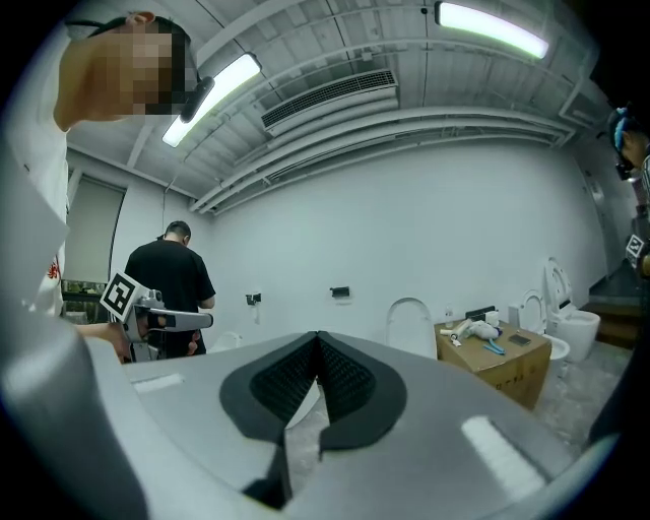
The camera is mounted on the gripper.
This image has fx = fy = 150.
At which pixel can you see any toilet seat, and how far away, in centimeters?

(x=410, y=302), 105 centimetres

